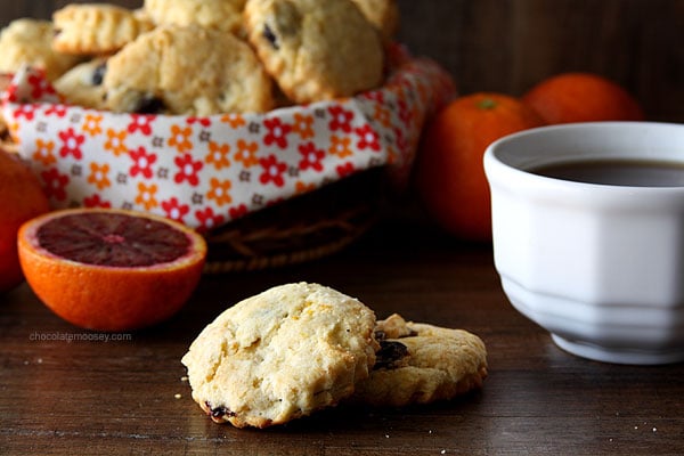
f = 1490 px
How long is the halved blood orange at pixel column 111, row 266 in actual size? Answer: 6.8 centimetres
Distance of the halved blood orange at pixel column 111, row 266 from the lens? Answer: 55.3 centimetres
